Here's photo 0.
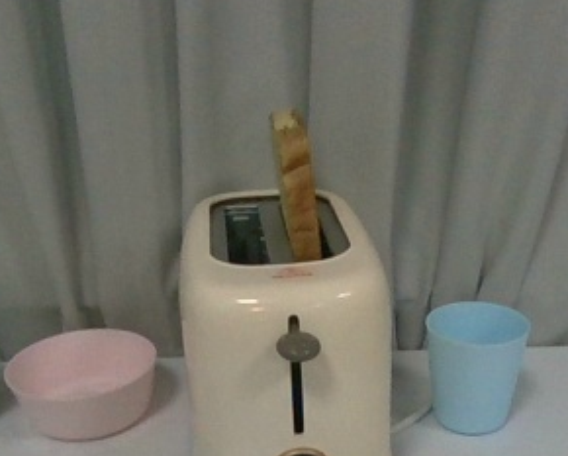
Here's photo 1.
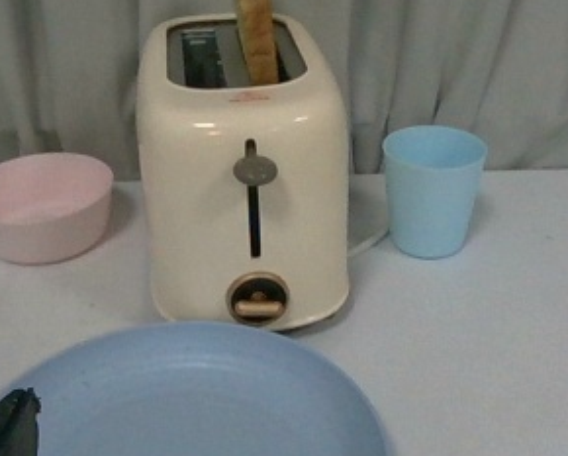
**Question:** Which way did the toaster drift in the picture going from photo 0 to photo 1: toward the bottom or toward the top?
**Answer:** Toward the top

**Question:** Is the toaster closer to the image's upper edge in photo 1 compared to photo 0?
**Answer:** Yes

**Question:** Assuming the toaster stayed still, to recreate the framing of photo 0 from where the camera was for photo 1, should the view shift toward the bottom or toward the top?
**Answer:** Toward the top

